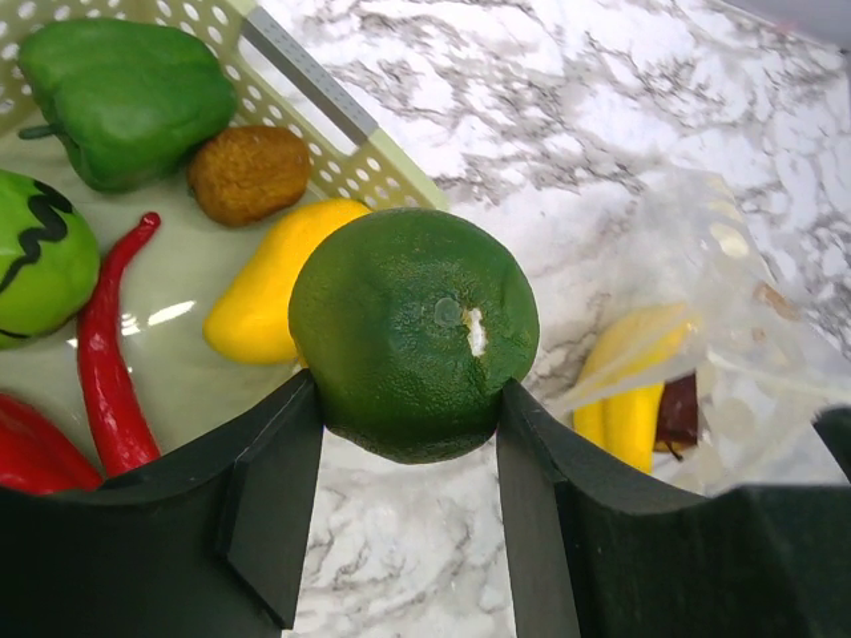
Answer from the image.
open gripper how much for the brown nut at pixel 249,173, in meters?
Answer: Approximately 0.067 meters.
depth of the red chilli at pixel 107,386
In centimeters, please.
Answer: I'd say 25.6 centimeters.
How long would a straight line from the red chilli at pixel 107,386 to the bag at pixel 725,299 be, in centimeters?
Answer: ~38.5 centimeters
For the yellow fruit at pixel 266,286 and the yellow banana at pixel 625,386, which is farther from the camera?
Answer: Probably the yellow banana.
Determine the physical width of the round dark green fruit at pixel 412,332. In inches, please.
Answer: I'd estimate 2.5 inches.
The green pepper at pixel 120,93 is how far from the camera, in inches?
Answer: The camera is 9.0 inches from the green pepper at pixel 120,93.
